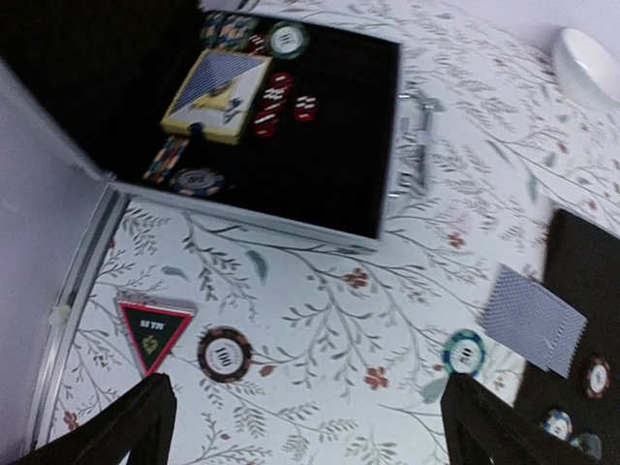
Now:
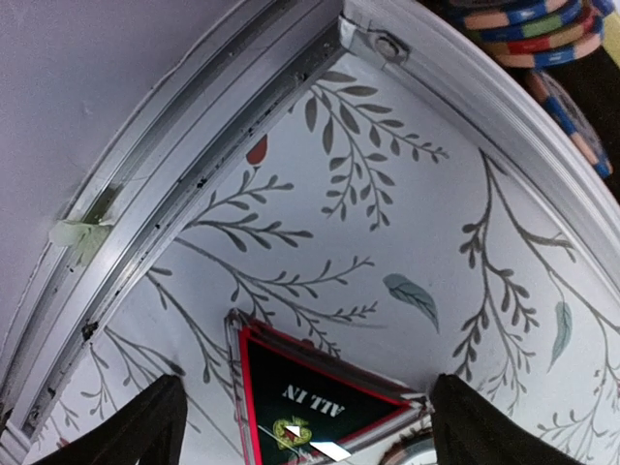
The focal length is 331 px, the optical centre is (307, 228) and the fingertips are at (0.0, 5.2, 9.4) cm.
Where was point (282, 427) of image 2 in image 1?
[145, 342]
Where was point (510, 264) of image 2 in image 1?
[210, 245]
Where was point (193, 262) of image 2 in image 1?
[102, 288]
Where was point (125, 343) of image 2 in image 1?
[86, 332]
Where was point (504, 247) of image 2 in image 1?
[205, 240]
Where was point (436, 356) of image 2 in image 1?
[193, 292]
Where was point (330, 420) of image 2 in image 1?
[161, 331]
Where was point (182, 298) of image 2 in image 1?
[101, 303]
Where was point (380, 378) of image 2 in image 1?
[174, 307]
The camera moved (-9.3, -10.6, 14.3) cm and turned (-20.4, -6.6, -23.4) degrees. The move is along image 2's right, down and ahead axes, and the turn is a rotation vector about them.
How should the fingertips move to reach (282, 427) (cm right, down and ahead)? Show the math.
Match in image 1: (145, 342)
Lens distortion: large, but it mostly cancels out here
Without the rotation = (145, 342) rotated by (20.4, 6.6, 23.4) degrees = (186, 160)
Parallax in y = 160 - 427 = -267 px
Pixels from centre = 160 - 228 = -68 px
Depth = (focal length * move down - pixels from centre * move ahead) / parallax = (331 * (-10.6) - (-68) * 14.3) / (-267) = (-3508.6 - (-972.4)) / (-267) = -2536.2 / (-267) = 9.5 cm
Right of the camera: about -0.8 cm
Down from the camera: about 6.6 cm
Offset = (right, down, depth) - fingertips = (-0.8, 6.6, 9.5) - (0.0, 5.2, 9.4) = (-0.8, 1.4, 0.1) cm
Would closing now pinch that exact spot? maybe
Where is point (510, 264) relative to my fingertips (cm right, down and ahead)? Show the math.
Match in image 1: (210, 245)
Lens distortion: too large to triangulate
Estimated depth: about 9.1 cm
Right of the camera: about 6.4 cm
Down from the camera: about 1.2 cm
Offset = (right, down, depth) - fingertips = (6.4, 1.2, 9.1) - (0.0, 5.2, 9.4) = (6.4, -4.0, -0.3) cm
Would closing now pinch that exact spot? no
